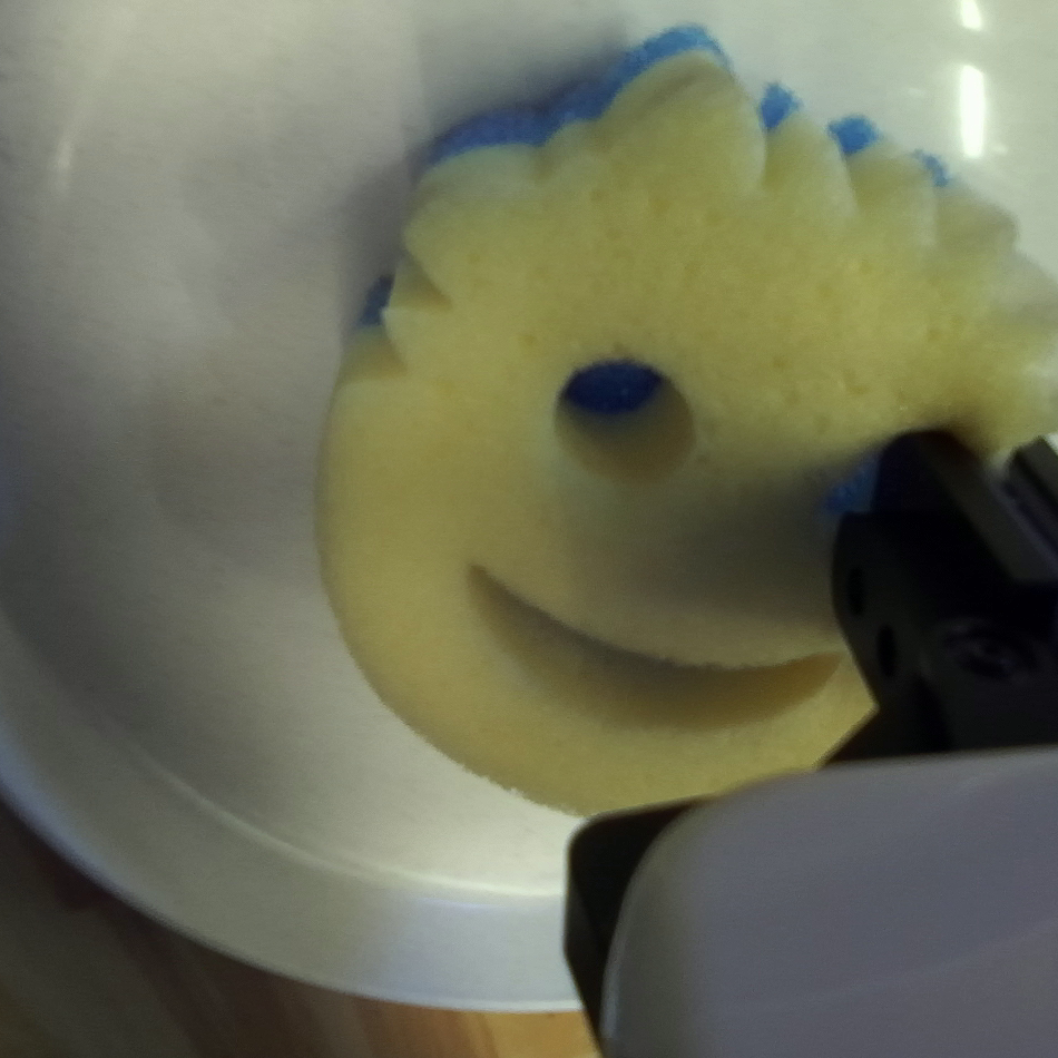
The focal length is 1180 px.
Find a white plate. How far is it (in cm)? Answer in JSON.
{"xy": [81, 555], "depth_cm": 18.8}
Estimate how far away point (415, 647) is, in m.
0.17
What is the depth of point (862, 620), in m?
0.14
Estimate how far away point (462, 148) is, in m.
0.14
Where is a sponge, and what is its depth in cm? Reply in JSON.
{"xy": [685, 286], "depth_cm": 13.8}
